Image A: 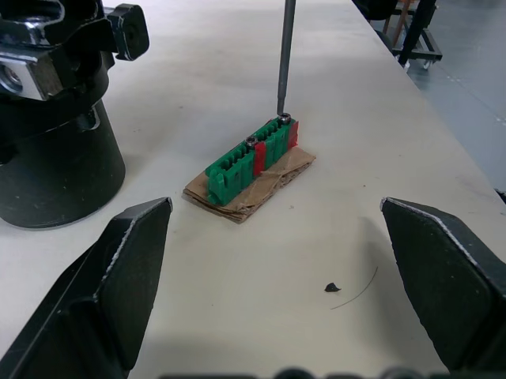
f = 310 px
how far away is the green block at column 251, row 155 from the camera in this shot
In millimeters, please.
114 mm
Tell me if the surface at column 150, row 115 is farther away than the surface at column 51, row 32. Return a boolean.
true
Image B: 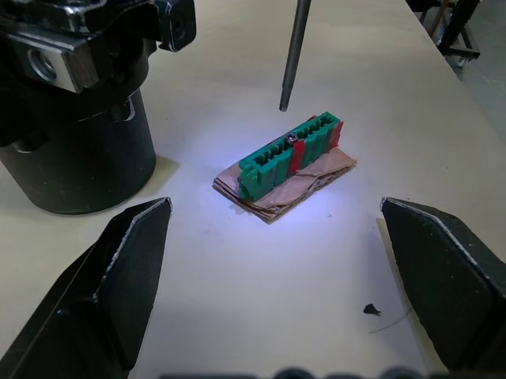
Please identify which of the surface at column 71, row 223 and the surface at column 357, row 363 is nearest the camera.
the surface at column 357, row 363
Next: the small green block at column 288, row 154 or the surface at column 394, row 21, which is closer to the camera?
the small green block at column 288, row 154
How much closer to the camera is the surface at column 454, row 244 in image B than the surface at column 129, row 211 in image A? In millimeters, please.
26 mm
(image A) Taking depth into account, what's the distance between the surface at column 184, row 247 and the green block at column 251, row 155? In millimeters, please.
40 mm
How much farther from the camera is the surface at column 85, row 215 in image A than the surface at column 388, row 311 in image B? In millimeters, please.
24 mm
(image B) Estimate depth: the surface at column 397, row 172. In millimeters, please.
125 mm
